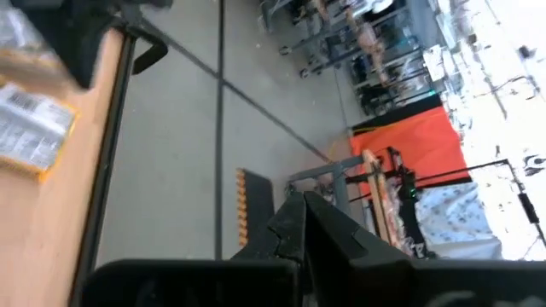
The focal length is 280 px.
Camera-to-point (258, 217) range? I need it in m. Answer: 2.21
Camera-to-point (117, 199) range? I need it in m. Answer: 1.31
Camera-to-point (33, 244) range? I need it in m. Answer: 0.36
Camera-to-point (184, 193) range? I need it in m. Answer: 1.66
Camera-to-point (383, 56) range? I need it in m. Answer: 4.70
